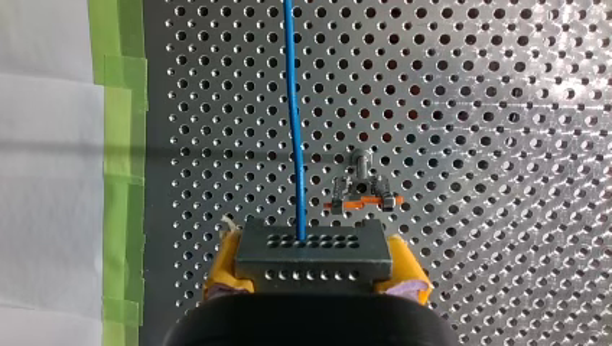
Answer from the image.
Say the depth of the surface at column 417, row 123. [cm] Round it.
37 cm.
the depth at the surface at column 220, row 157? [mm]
Maybe 392 mm.
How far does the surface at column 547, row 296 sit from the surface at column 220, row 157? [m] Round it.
Approximately 0.31 m.
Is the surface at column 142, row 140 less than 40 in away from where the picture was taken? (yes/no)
yes
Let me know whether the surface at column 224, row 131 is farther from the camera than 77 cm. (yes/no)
no
